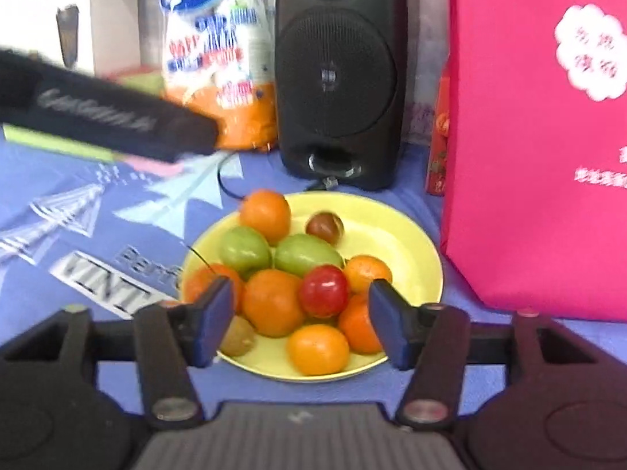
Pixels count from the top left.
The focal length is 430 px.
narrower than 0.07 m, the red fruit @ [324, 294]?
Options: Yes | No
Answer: Yes
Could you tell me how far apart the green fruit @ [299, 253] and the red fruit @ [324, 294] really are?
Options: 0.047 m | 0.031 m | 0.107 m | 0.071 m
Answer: 0.047 m
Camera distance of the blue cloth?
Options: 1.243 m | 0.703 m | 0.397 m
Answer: 0.397 m
